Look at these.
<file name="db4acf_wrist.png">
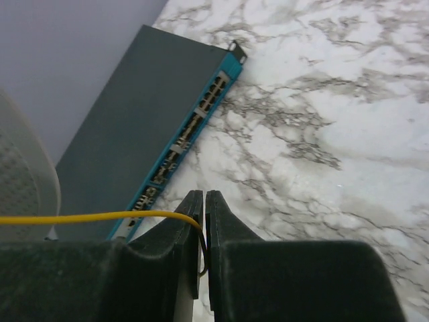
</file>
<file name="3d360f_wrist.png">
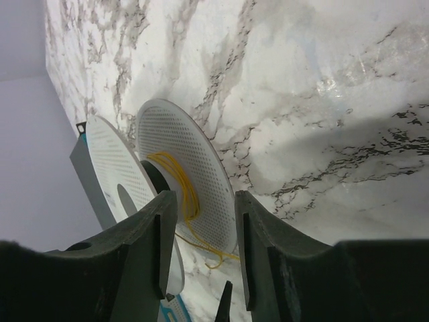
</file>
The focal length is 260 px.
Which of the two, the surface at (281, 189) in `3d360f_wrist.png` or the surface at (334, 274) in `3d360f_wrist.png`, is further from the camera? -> The surface at (281, 189) in `3d360f_wrist.png`.
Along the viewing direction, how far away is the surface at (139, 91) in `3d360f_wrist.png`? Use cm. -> 30.6 centimeters.
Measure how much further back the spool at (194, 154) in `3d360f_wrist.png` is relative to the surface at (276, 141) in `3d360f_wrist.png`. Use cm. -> 8.8 centimeters.
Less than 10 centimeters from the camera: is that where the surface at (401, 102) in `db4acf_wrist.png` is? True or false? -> False.
